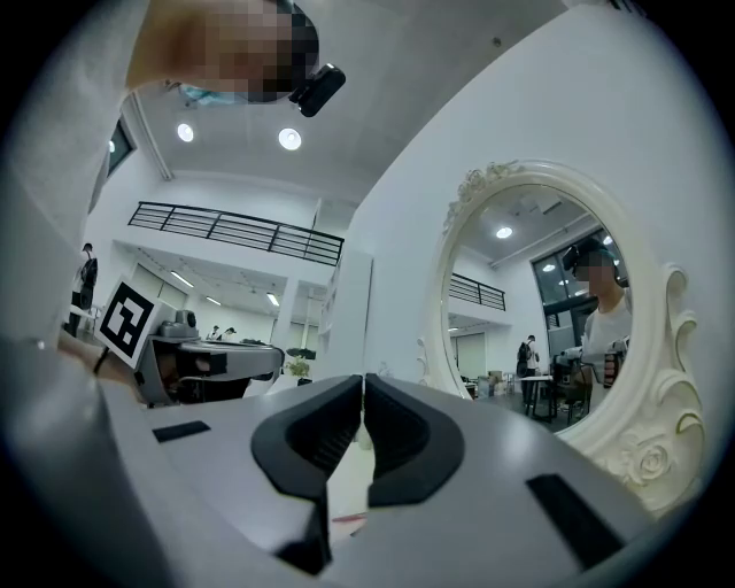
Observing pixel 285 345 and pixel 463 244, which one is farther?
pixel 285 345

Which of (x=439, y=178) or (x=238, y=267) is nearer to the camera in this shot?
(x=439, y=178)

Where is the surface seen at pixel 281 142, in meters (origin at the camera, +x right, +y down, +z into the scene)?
(-1.815, -3.120, 2.801)

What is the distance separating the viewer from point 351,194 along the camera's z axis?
4.124 m

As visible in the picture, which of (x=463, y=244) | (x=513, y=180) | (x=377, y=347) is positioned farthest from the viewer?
(x=377, y=347)

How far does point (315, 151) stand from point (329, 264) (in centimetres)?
262.6

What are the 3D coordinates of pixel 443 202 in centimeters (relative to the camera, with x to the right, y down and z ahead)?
(30.8, -35.1, 62.3)

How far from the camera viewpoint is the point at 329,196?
4205 millimetres

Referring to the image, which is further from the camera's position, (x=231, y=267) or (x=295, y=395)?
(x=231, y=267)

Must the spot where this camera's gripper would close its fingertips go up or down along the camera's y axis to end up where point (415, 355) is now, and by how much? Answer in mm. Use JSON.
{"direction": "down", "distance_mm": 184}

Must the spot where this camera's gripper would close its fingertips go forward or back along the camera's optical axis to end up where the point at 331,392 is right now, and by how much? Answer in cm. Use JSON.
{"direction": "back", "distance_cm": 2.6}

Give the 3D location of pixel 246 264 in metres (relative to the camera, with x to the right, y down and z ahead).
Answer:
(-2.311, -0.476, 2.901)

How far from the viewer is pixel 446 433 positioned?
0.048 meters

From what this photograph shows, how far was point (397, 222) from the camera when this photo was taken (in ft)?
3.497

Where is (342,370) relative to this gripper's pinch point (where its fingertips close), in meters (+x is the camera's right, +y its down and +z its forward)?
(-0.153, 0.474, 0.957)

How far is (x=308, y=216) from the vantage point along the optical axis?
388.4cm

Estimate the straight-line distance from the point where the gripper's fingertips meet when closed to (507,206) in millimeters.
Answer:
539

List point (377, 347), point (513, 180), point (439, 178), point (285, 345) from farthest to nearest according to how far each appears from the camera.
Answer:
point (285, 345)
point (377, 347)
point (439, 178)
point (513, 180)

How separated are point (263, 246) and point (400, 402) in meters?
3.869

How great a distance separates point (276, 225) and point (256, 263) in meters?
0.966

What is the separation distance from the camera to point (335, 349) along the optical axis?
109.4 centimetres

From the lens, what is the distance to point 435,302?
0.538 m

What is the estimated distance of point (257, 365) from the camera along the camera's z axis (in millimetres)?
153

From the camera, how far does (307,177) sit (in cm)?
368.2

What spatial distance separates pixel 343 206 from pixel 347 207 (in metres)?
0.099

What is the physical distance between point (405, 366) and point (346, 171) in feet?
14.346

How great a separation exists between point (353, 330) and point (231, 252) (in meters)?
3.234
